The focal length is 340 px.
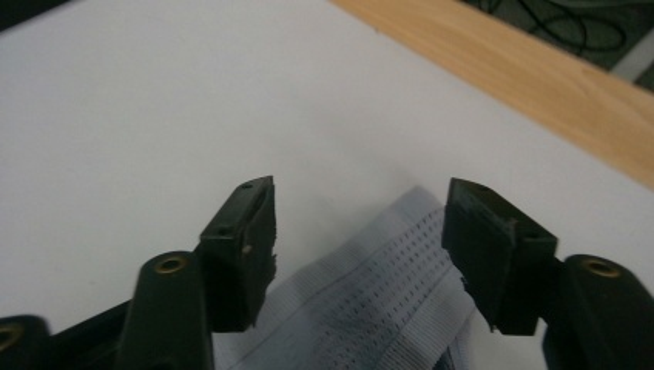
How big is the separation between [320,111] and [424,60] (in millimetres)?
81

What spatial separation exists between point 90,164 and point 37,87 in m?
0.083

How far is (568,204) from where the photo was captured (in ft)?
0.549

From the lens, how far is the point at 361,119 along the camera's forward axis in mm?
198

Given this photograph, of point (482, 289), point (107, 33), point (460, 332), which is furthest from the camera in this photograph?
point (107, 33)

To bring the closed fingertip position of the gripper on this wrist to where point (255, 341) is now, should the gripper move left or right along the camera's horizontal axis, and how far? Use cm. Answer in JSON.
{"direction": "left", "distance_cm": 3.5}

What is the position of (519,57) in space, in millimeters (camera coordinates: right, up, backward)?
(143, 94, -247)

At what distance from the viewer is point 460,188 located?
0.305ft

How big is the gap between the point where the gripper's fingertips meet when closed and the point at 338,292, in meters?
0.044

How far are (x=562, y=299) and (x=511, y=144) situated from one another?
0.466ft

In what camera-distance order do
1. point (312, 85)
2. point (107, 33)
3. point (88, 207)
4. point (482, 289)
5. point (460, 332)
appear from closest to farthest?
1. point (482, 289)
2. point (460, 332)
3. point (88, 207)
4. point (312, 85)
5. point (107, 33)

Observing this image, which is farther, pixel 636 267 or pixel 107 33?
pixel 107 33

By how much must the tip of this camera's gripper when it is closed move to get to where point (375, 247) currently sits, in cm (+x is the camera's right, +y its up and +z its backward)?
(1.4, -2.3, -4.3)

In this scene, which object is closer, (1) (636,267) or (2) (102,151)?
(1) (636,267)

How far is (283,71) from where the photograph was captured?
0.220 metres

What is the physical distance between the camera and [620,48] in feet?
3.721

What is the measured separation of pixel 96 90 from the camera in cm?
21.7

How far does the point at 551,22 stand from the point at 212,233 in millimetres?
1546

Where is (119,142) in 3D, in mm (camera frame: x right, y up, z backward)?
(-121, 25, -195)

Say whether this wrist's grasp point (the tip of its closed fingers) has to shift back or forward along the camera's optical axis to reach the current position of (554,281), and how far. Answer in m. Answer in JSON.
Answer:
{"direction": "back", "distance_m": 0.043}

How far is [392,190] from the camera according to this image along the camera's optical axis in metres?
0.174

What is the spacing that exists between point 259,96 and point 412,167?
0.340 feet

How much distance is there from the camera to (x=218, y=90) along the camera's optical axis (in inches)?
8.42

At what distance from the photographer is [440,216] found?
6.51 inches

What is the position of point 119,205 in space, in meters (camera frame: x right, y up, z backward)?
(-0.108, -0.011, -0.174)

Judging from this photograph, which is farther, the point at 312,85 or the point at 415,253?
the point at 312,85

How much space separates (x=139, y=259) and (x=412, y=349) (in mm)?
129
